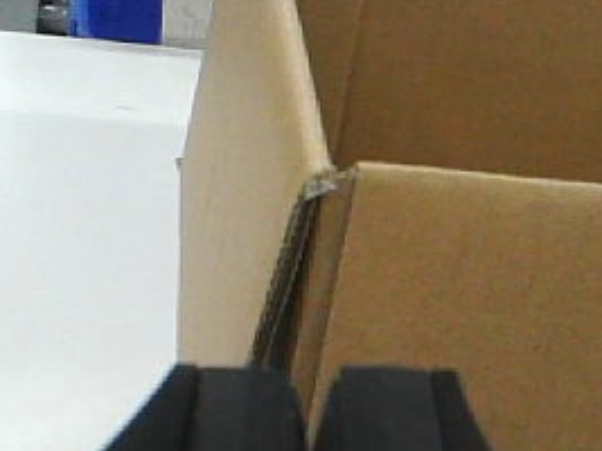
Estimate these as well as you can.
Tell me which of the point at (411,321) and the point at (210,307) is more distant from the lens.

point at (210,307)

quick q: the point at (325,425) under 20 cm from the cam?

Yep

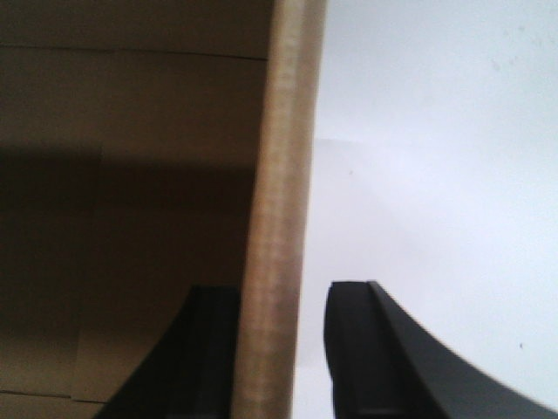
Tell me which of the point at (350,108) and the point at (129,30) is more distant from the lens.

point at (350,108)

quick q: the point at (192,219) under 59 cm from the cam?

Yep

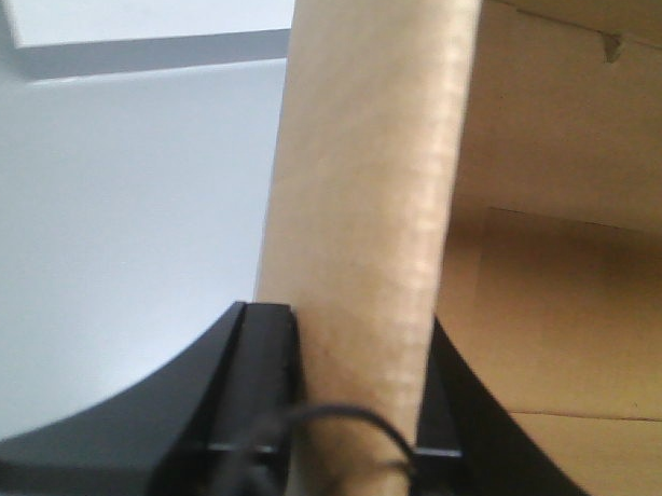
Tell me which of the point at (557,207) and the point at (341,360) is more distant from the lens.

point at (557,207)

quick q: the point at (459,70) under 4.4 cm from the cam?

Nope

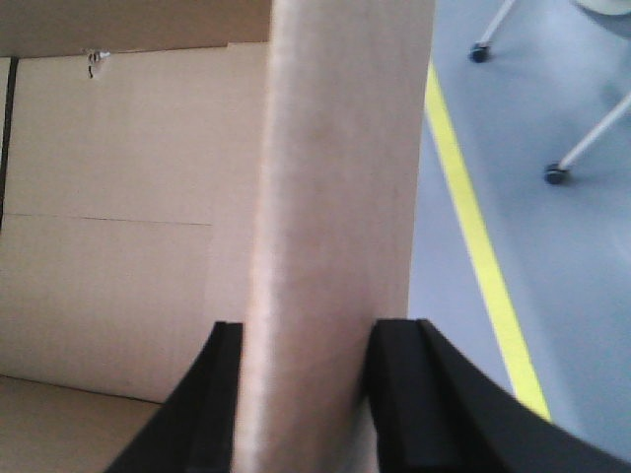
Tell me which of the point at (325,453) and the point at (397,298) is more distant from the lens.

point at (397,298)

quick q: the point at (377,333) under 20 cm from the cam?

Yep

